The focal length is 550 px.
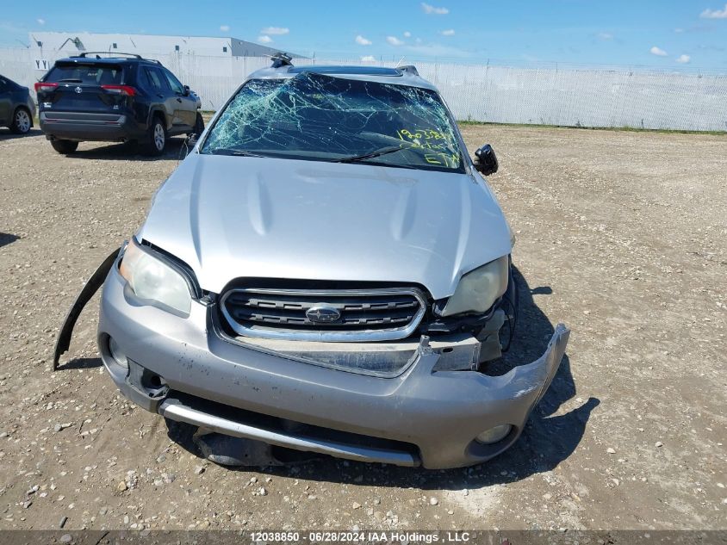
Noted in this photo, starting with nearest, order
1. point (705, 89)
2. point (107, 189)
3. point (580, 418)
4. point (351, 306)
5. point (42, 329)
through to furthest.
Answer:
point (351, 306) → point (580, 418) → point (42, 329) → point (107, 189) → point (705, 89)

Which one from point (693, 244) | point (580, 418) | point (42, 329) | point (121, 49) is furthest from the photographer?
point (121, 49)

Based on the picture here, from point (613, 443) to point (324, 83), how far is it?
9.87ft

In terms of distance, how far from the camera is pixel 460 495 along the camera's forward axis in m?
2.37

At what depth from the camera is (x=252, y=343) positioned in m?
2.13

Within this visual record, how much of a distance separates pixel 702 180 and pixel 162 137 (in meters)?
10.4

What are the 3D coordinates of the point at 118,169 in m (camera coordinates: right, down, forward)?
(-4.00, -1.69, 8.91)

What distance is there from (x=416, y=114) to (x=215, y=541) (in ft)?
9.59

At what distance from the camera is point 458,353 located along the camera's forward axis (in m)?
2.20

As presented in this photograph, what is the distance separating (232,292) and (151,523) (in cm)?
96

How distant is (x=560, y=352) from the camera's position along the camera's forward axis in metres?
2.32

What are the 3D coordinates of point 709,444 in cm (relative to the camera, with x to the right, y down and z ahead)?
(177, 88, 280)

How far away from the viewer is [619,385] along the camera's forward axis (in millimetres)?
3296

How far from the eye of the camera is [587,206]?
25.8ft

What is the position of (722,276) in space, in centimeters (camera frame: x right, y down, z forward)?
(346, 4, 525)

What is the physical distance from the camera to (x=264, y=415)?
7.11ft

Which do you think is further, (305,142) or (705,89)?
(705,89)

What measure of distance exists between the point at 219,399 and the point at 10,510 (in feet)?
3.19

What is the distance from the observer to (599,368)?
3477 mm

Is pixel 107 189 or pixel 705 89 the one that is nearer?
pixel 107 189

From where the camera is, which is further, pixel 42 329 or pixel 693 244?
pixel 693 244

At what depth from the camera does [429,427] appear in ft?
6.78

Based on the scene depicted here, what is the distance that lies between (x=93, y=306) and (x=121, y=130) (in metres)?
6.18
